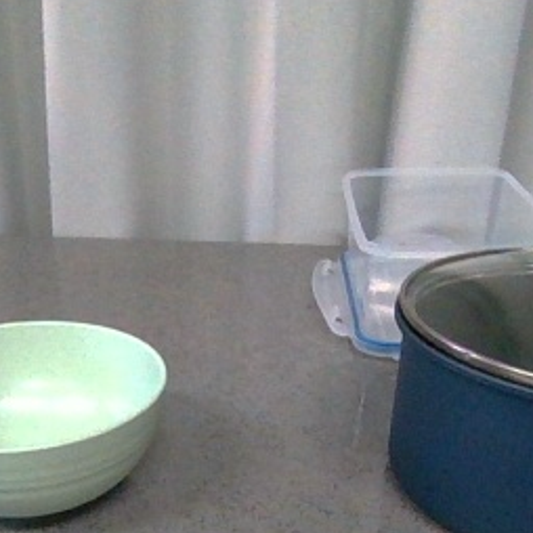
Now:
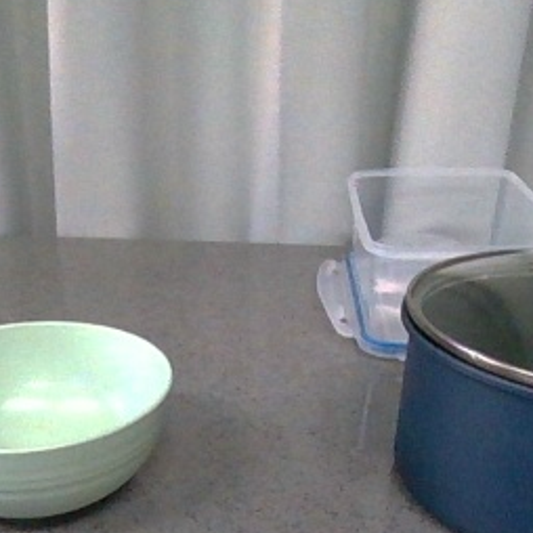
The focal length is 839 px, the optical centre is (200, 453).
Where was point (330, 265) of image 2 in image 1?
[325, 264]
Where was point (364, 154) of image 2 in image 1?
[359, 154]
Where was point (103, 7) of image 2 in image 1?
[98, 7]
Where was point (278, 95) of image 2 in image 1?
[273, 95]
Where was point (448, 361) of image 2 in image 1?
[441, 360]
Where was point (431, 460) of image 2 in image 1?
[424, 459]
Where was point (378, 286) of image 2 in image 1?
[373, 285]
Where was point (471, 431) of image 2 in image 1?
[464, 429]
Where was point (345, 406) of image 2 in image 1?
[339, 405]
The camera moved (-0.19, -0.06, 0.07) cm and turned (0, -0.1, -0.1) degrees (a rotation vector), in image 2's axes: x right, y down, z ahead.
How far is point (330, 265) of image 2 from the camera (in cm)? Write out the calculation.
Match in image 1: (325, 264)
Lens distortion: small
Without the rotation = (325, 264) rotated by (0, 0.1, 0.1) degrees = (327, 264)
Disparity in x = 327 - 330 = -3 px, too small to triangulate
Depth ≈ 67.8 cm
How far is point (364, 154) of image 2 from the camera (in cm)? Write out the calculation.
Match in image 1: (359, 154)
Lens distortion: small
Without the rotation = (359, 154) rotated by (0, 0.1, 0.1) degrees = (361, 154)
Disparity in x = 361 - 364 = -3 px, too small to triangulate
Depth ≈ 73.8 cm
